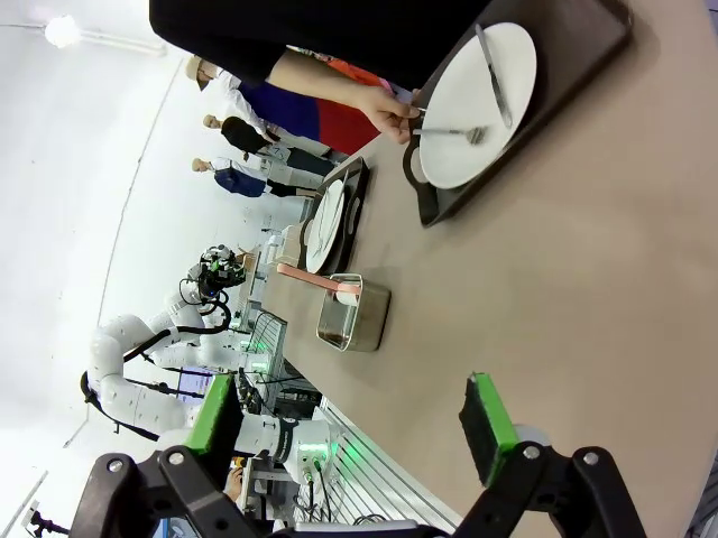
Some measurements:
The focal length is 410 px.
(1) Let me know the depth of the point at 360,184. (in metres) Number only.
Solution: 0.883
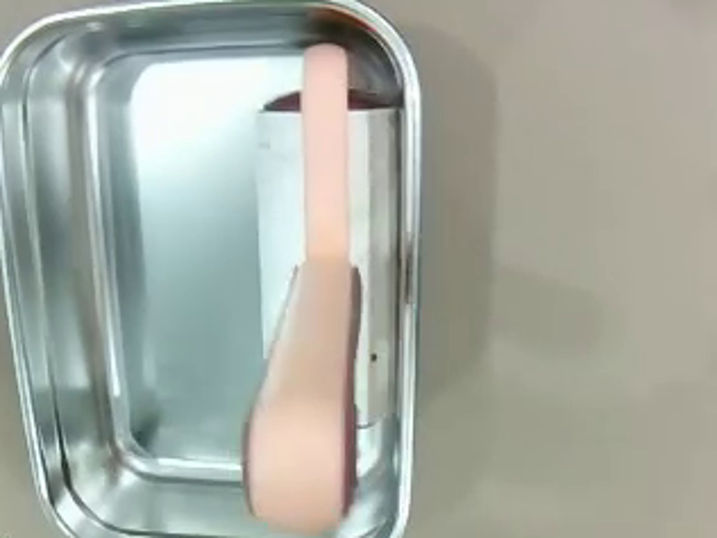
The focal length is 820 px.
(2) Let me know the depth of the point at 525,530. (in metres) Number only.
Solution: 0.309
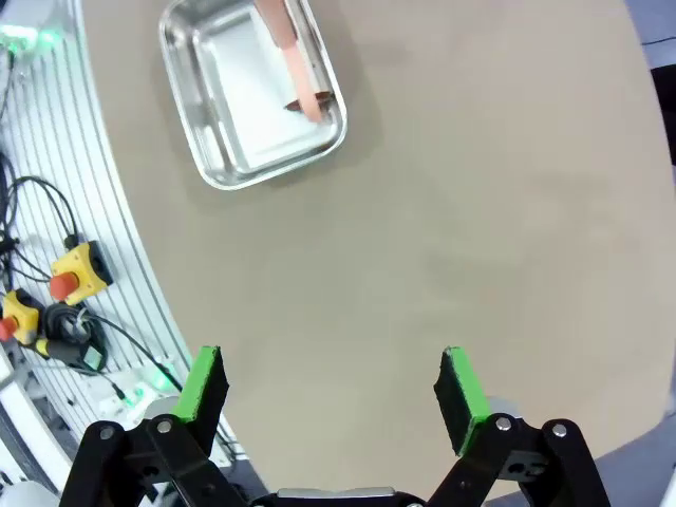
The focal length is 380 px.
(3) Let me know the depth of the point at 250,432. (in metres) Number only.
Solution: 0.424
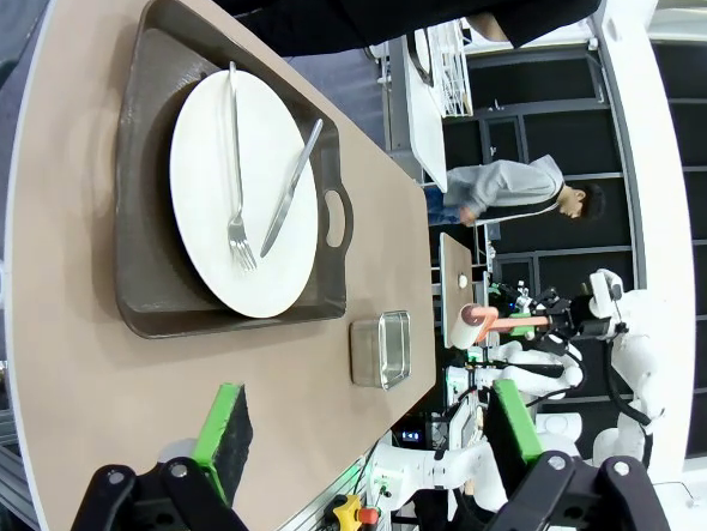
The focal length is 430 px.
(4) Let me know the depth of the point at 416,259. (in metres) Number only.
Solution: 1.146
